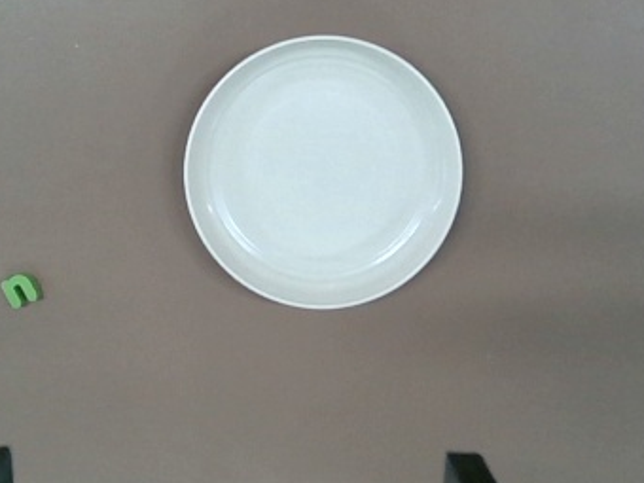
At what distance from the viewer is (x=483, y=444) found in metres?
0.605

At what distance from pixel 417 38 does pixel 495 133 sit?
9.0 cm

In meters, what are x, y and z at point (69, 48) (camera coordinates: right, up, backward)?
(-0.185, 0.141, -0.519)

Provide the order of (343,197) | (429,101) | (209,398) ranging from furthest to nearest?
(209,398) → (343,197) → (429,101)

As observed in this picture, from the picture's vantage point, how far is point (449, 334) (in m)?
0.581

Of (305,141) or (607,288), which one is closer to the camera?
(305,141)

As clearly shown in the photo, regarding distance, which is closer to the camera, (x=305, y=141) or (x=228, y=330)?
(x=305, y=141)

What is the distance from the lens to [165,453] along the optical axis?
23.75 inches

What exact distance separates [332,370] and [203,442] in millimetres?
122

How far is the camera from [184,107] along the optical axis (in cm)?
53.2

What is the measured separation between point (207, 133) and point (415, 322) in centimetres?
21.7

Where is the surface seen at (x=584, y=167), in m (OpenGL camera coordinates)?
(0.194, 0.055, -0.550)

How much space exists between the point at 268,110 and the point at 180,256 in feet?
0.430

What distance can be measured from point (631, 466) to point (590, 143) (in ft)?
0.881

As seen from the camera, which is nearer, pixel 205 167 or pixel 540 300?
pixel 205 167

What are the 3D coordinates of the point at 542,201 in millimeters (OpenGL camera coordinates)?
(164, 31, -556)

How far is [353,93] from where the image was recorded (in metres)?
0.526

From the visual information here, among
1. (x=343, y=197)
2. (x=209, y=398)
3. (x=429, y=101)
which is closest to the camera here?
(x=429, y=101)

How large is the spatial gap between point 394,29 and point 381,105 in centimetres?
5.5

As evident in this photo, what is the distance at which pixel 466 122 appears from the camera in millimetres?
539

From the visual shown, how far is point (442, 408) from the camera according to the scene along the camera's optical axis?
1.958ft

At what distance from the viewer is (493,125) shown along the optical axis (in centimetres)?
54.1

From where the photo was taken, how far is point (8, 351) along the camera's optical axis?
1.898 ft
